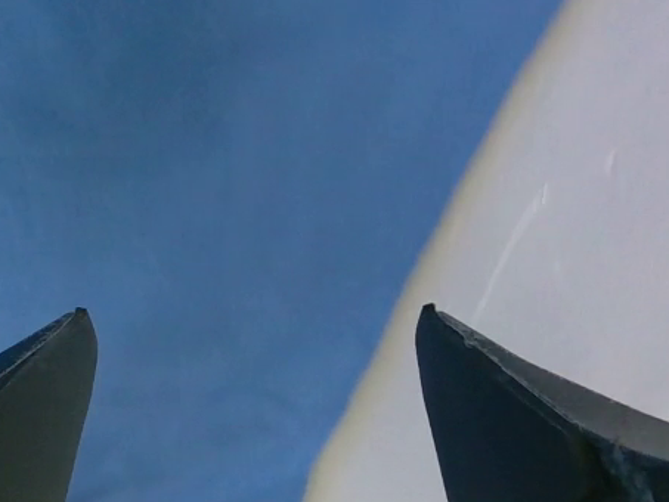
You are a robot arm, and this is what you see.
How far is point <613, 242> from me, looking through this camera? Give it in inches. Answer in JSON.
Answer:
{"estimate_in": 11.9}
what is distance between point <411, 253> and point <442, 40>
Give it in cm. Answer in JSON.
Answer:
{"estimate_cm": 10.6}
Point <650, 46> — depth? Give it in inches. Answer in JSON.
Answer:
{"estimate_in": 12.3}
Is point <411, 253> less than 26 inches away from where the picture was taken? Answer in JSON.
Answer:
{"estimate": true}
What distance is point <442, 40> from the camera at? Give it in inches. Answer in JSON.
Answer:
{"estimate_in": 11.3}
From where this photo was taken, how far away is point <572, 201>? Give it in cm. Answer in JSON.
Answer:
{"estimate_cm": 31.8}
